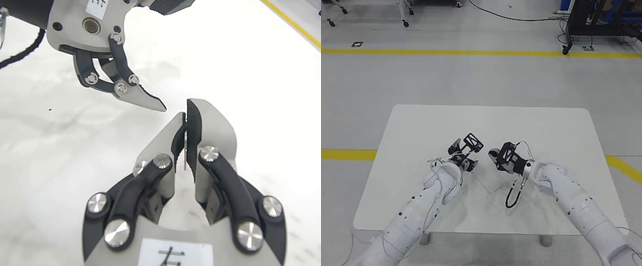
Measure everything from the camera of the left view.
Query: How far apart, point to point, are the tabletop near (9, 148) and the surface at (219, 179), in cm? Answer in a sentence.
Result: In the real scene, the tabletop near (9, 148) and the surface at (219, 179) are separated by 22.2 centimetres, point to point.
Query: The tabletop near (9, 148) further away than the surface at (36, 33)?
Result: nope
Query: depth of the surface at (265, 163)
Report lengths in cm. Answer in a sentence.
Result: The z-distance from the camera to the surface at (265, 163) is 19.0 centimetres.
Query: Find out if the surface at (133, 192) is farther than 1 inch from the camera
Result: yep
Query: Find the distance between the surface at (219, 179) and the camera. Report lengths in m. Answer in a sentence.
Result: The camera sees the surface at (219, 179) at a depth of 0.081 metres.
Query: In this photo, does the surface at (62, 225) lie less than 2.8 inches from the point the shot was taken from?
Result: nope
